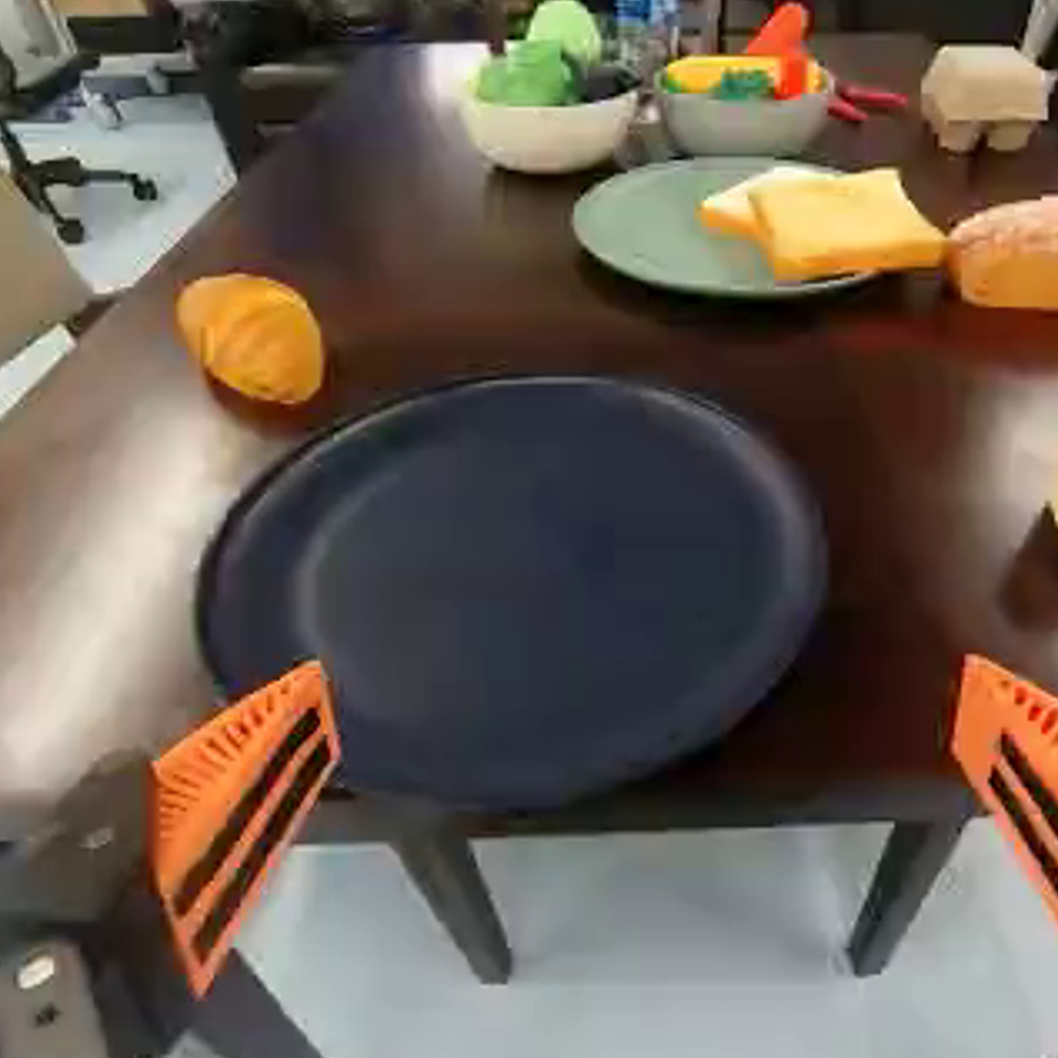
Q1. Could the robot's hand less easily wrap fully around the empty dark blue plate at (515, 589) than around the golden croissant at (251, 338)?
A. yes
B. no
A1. A

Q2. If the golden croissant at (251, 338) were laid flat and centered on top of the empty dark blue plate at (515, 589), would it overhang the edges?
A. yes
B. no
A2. B

